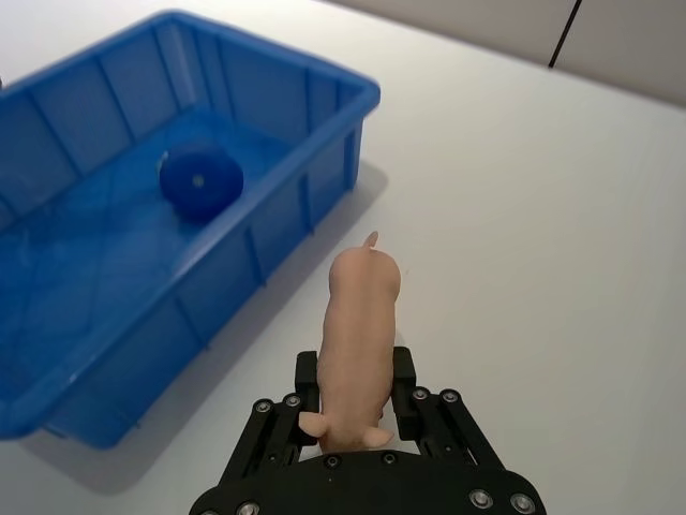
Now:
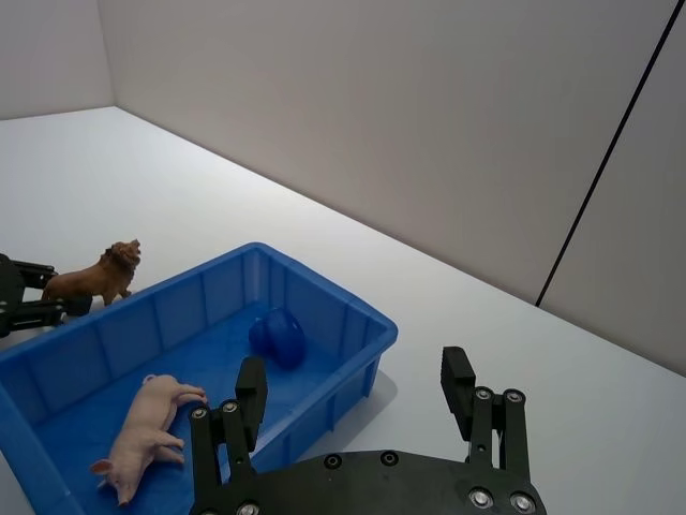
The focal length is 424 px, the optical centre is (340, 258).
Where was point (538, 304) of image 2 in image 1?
[552, 64]
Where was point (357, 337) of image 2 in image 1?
[328, 115]
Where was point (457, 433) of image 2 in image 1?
[467, 217]
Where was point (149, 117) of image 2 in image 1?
out of view
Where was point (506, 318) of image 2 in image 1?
[514, 85]
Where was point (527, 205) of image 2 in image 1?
out of view
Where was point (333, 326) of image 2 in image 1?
[295, 109]
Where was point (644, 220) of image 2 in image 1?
out of view
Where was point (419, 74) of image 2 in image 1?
out of view
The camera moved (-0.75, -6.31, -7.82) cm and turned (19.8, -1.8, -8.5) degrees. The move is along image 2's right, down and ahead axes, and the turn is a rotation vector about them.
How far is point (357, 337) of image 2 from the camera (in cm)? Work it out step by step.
Match in image 1: (328, 115)
Lens distortion: small
Corrected for the turn = (328, 115) rotated by (-19.8, 1.8, 8.5) degrees = (351, 267)
Shift in y = 267 - 337 = -70 px
Pixels from centre = 267 - 258 = 9 px
Depth = (focal length * move down - pixels from centre * move ahead) / shift = (424 * (-6.31) - 9 * (-7.82)) / (-70) = (-2675.44 - (-70.38)) / (-70) = -2605.06 / (-70) = 37.2 cm
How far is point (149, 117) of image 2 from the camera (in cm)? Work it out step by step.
Match in image 1: out of view, so can't triangulate
Estimated depth ~ 90.8 cm
